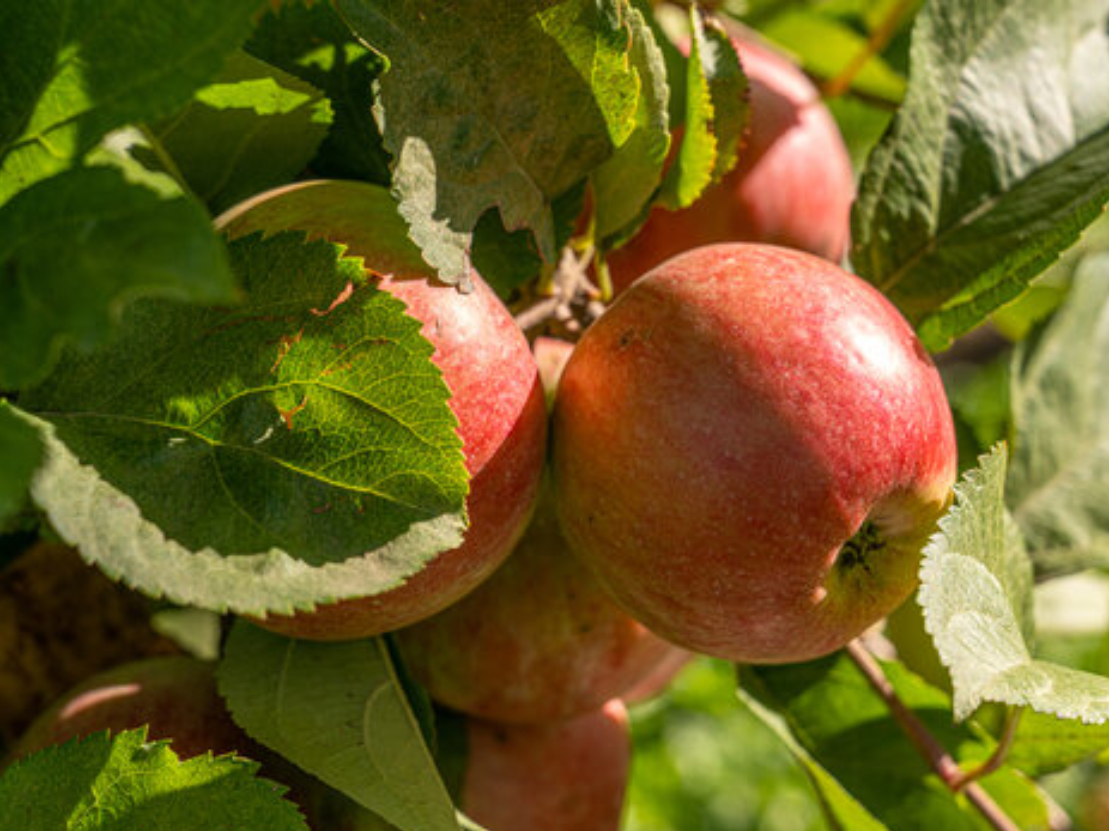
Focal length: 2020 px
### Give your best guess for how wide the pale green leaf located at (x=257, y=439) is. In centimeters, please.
Something like 5.6 centimeters.

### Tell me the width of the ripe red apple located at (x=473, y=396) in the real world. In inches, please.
Close to 2.7 inches.

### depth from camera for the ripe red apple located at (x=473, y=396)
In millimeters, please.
I'd say 327 millimeters.

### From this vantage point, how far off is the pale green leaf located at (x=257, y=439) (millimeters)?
Maybe 308 millimeters.

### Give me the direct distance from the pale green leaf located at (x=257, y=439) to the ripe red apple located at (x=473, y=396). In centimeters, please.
~3.8 centimeters

